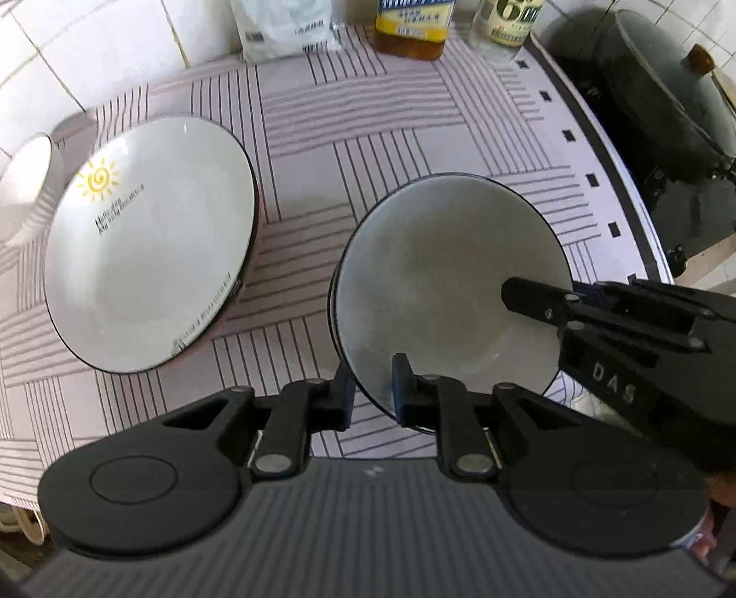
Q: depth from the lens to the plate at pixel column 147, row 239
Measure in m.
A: 0.239 m
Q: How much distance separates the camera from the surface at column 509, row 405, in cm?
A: 8.0 cm
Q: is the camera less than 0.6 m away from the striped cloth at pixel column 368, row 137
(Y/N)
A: Y
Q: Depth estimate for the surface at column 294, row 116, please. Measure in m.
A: 0.280 m
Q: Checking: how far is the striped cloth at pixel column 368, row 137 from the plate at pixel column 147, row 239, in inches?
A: 8.1 in
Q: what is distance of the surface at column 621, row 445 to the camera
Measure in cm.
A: 5.6 cm
